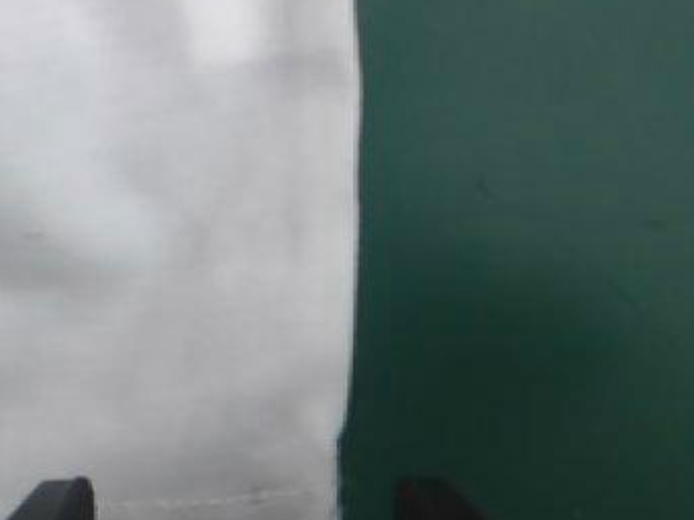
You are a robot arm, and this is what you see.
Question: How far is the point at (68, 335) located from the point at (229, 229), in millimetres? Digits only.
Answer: 29

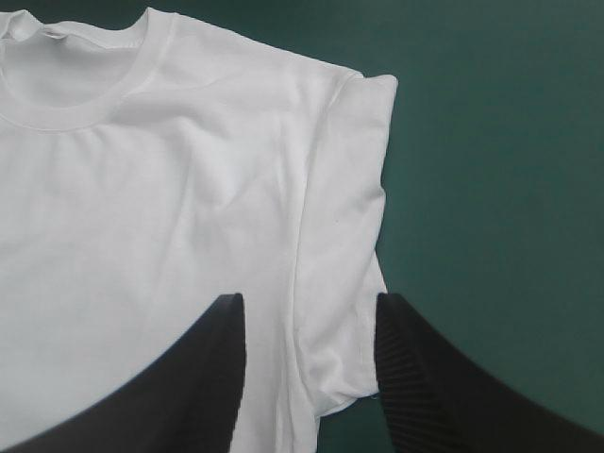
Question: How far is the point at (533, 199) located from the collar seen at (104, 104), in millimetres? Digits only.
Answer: 328

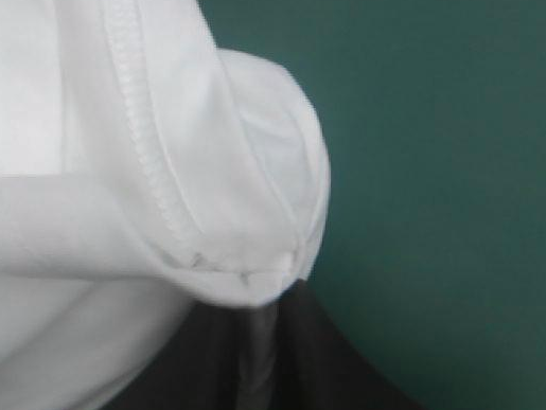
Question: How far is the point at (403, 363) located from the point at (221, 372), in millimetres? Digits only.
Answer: 60

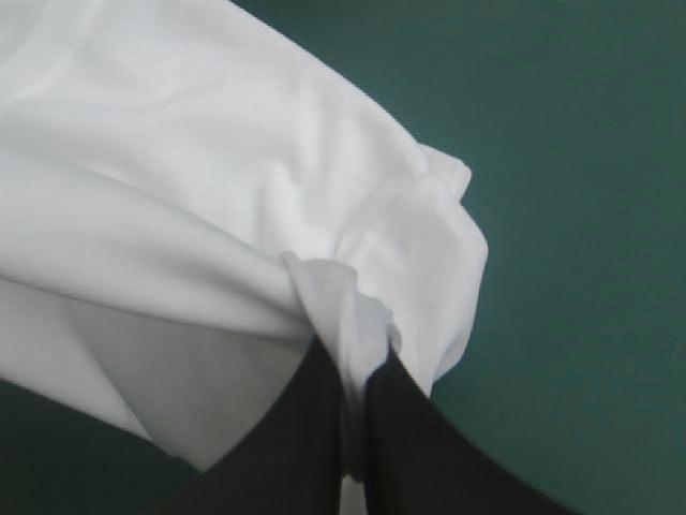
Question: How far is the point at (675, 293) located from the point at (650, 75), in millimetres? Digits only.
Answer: 99

